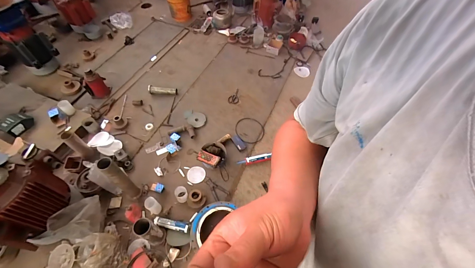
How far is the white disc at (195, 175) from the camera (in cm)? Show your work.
Opposite edges: (186, 175), (206, 175)
Actual size ≈ 14.5 cm
Size in the image = 206 - 186 = 20 px
Focal length ≈ 220 px
Depth = focal length × actual size / size in the image = 220 × 14.5 / 20 = 159.5 cm
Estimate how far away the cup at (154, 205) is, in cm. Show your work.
Opposite edges: (145, 199), (159, 213)
Actual size ≈ 12.6 cm
Size in the image = √((159 - 145)² + (213 - 199)²) = 20 px
Depth = focal length × actual size / size in the image = 220 × 12.6 / 20 = 138.6 cm
